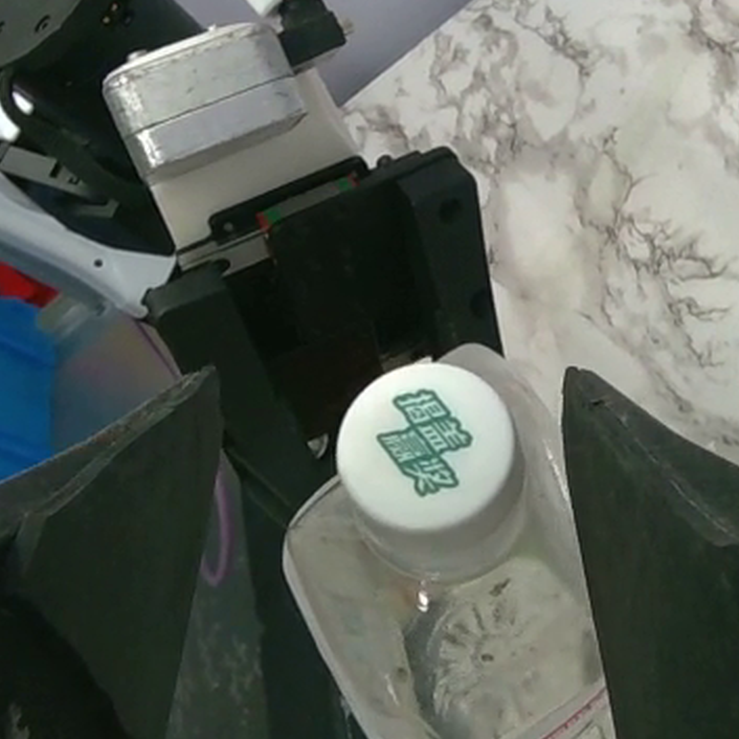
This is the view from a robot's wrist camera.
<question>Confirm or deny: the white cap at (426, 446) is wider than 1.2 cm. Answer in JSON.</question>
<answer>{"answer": true}</answer>
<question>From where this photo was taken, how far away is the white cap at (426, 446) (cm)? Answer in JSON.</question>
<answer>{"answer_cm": 12.9}</answer>
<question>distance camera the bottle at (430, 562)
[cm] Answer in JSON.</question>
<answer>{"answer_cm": 13.4}</answer>
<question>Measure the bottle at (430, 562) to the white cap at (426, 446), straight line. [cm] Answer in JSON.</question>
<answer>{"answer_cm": 2.1}</answer>
